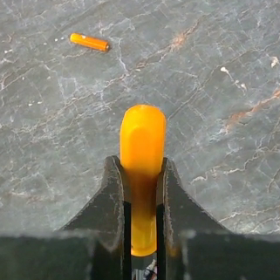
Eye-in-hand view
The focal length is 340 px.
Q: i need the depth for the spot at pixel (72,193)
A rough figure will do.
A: 33 cm
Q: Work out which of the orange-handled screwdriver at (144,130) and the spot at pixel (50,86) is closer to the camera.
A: the orange-handled screwdriver at (144,130)
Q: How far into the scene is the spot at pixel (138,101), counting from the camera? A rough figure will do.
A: 34 cm
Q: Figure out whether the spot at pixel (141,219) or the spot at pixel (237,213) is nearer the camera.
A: the spot at pixel (141,219)
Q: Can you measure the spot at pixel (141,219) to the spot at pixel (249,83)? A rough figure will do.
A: 22 cm
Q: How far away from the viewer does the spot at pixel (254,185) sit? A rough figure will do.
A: 30 cm
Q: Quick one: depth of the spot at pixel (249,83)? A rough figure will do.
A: 32 cm
